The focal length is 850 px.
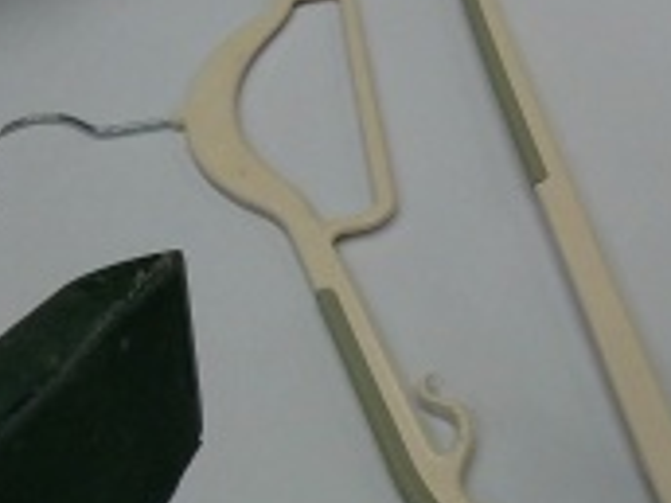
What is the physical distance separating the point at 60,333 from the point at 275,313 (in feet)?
0.586

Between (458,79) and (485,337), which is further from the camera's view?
(458,79)

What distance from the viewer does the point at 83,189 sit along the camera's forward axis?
316 millimetres

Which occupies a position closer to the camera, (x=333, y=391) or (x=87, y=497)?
(x=87, y=497)

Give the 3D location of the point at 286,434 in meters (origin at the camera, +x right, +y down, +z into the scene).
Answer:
(-0.012, 0.048, 0.230)

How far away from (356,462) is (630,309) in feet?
0.287

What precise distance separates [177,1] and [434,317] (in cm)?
22.4

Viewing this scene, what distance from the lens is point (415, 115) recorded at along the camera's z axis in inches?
12.27

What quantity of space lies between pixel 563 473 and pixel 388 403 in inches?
1.97

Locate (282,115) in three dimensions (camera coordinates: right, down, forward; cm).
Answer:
(-1.8, -5.1, 32.5)

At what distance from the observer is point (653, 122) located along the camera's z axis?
286 mm

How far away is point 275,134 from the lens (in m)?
0.319

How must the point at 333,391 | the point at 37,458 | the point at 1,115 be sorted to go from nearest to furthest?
the point at 37,458 → the point at 333,391 → the point at 1,115

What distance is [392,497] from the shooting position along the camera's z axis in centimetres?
21.1

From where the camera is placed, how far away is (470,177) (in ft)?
0.931

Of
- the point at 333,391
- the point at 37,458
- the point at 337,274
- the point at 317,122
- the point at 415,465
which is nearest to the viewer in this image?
the point at 37,458

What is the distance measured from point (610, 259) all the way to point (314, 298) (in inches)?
3.56

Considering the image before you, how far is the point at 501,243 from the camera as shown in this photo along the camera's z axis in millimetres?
261

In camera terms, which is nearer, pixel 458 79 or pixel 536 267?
pixel 536 267

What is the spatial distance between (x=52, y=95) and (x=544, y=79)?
195 millimetres

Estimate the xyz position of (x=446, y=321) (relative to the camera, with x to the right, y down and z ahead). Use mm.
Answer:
(33, 20, 245)

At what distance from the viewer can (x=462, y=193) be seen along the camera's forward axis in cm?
27.9

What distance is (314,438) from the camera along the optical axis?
22.7 cm
